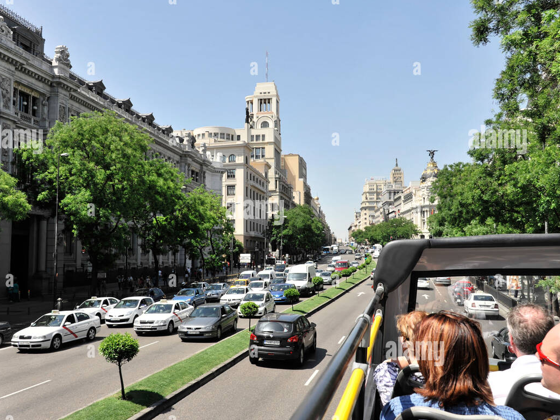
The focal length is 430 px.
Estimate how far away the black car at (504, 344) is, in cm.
423.4
